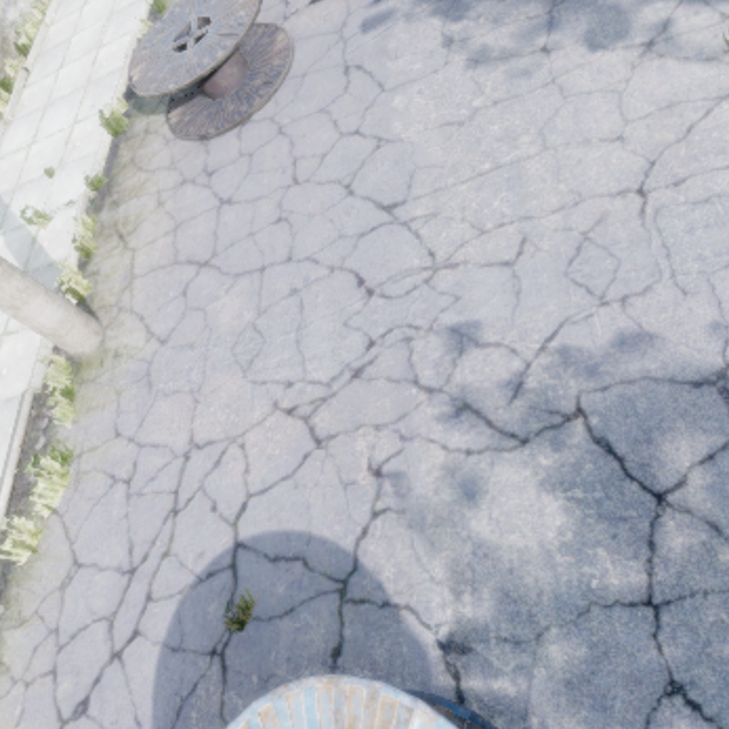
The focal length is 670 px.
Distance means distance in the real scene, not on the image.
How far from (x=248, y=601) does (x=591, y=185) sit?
13.8ft

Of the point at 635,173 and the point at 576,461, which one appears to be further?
the point at 635,173

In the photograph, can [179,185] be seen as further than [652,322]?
Yes

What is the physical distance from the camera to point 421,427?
17.7ft

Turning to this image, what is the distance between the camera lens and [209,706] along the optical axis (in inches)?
203

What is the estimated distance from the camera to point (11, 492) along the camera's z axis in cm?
694

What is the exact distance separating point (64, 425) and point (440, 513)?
428 centimetres

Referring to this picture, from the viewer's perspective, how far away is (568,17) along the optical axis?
256 inches

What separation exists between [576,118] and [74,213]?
6.62m

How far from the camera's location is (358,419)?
5633 mm

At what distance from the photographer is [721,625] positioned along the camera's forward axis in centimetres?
422

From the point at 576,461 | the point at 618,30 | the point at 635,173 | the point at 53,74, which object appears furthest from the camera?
the point at 53,74

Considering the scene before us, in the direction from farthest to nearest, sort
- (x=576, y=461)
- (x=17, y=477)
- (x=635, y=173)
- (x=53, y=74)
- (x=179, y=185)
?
(x=53, y=74) > (x=179, y=185) > (x=17, y=477) > (x=635, y=173) > (x=576, y=461)

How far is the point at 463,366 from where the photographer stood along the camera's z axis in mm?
5449

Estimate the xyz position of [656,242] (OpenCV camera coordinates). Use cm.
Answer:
(210, -94, 523)

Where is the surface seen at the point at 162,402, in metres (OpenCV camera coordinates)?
(-2.03, 0.36, 6.60)

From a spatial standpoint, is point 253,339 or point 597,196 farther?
point 253,339

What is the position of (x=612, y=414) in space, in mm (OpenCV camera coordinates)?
(1596, 284, 4871)

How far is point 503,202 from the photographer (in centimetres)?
593

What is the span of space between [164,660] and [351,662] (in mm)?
1586

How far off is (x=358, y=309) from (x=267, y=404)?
117cm

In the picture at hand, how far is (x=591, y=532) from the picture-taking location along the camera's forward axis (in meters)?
4.64

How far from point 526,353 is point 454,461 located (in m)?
0.96
